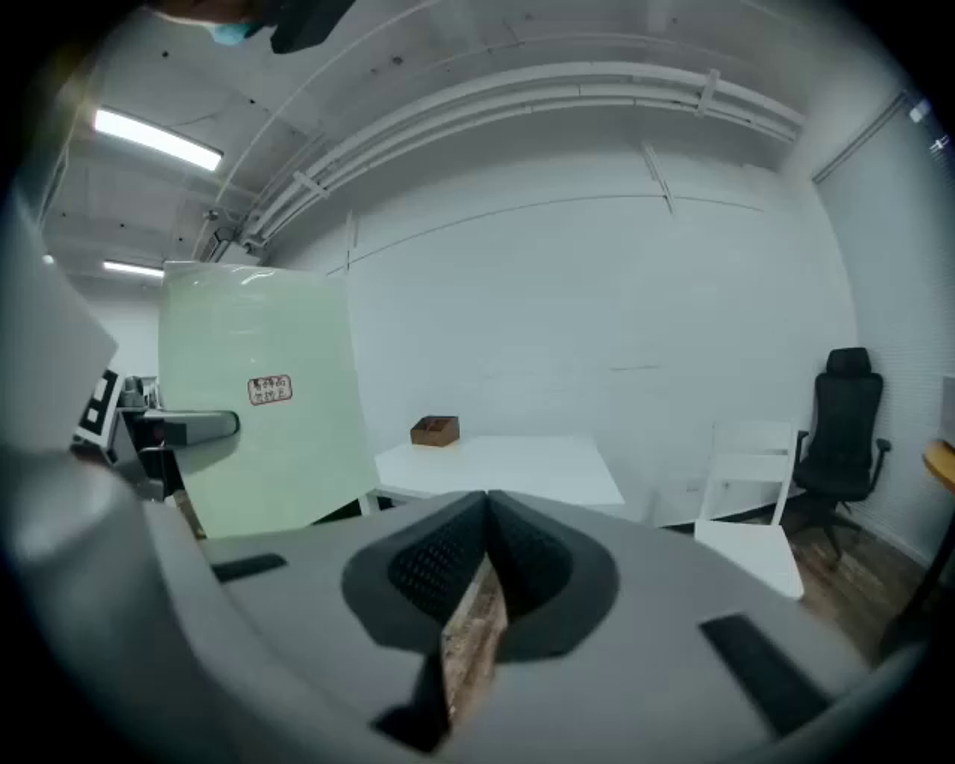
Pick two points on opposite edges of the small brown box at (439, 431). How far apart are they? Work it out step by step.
Physical size: about 23.5 cm
Opposite edges: (411, 431), (458, 431)
Apparent size = 458 - 411 = 47 px
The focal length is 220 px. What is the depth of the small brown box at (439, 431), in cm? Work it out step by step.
Depth = focal length * physical size / apparent size = 220 * 23.5 / 47 = 110.0 cm
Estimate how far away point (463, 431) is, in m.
1.419
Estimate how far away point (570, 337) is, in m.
1.193
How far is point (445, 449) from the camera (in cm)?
97.1
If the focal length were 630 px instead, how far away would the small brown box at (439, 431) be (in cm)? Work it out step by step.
Depth = focal length * physical size / apparent size = 630 * 23.5 / 47 = 315.0 cm
